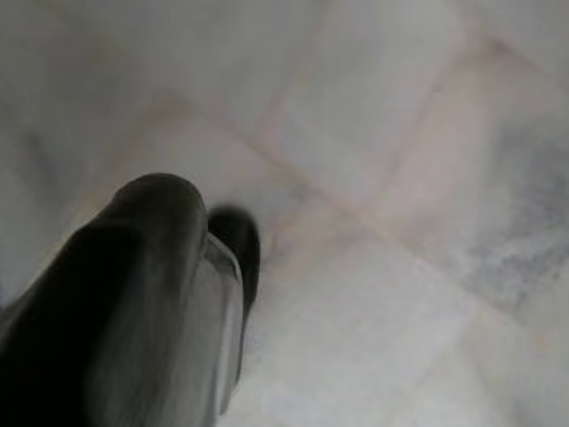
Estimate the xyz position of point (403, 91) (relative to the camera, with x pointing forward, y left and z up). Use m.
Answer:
(0.625, -0.130, 0.134)

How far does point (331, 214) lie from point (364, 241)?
4.7 centimetres

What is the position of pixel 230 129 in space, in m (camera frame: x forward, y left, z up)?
(0.624, 0.058, 0.091)

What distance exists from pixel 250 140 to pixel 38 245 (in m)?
0.25

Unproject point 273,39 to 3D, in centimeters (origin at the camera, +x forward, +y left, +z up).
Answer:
(61.8, 1.2, 18.8)

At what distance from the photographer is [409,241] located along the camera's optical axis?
63.6 centimetres

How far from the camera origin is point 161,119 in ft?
2.04

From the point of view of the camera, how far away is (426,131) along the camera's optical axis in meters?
0.63

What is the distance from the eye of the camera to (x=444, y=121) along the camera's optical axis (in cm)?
62.9

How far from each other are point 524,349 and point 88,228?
25.72 inches

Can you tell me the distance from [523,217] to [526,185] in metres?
0.04

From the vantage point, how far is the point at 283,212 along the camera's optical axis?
0.63 m

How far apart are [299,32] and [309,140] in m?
0.12

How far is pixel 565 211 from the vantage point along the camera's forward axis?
2.092 feet

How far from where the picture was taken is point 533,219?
2.092 ft

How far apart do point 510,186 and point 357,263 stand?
19.0cm

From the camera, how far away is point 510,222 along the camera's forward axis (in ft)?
2.09

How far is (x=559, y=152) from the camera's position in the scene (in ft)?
2.08
